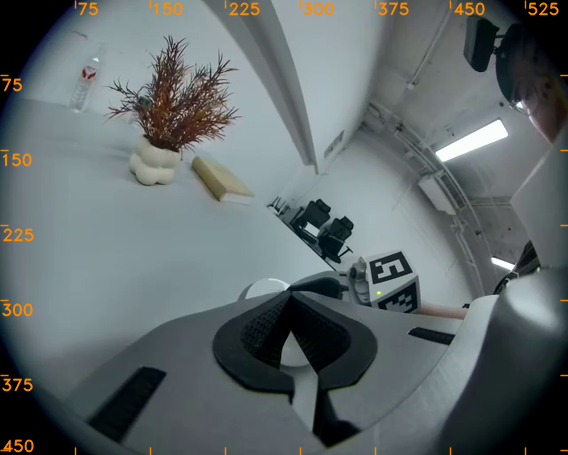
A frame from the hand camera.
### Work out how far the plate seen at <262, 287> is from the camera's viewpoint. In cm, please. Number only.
21.6

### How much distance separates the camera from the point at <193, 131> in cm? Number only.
19.5

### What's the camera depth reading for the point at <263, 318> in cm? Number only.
6.7

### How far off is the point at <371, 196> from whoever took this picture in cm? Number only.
263.2

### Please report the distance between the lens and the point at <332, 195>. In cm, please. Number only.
286.3

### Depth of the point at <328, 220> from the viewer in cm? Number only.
292.4

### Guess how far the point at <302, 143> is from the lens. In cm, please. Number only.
159.0

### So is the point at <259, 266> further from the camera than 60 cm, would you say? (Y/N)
N

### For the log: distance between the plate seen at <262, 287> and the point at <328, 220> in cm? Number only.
289.0

